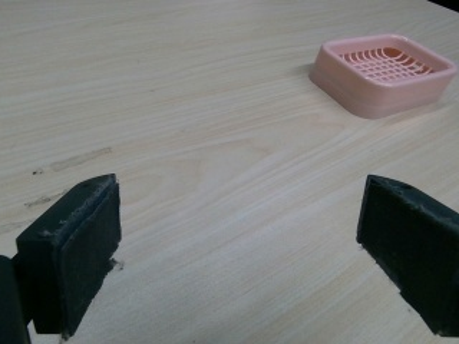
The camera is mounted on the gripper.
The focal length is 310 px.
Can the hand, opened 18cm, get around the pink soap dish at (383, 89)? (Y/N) Y
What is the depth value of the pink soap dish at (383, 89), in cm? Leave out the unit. 26.2
